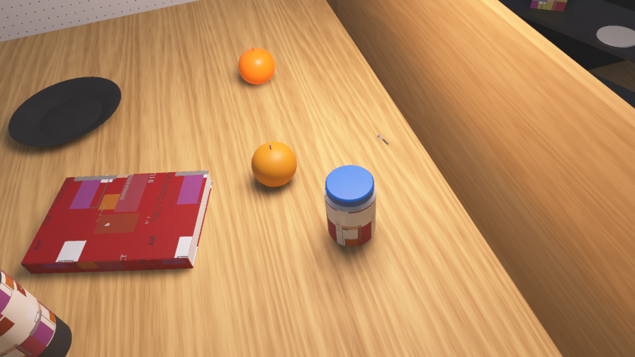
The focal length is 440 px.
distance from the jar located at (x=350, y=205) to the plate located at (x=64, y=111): 67.9 cm
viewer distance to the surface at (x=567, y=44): 231.1 cm
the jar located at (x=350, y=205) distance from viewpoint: 56.0 cm
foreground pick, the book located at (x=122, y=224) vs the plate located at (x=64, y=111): the book
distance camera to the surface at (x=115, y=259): 61.8 cm
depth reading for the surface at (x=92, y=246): 63.7 cm
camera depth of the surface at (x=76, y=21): 115.5 cm
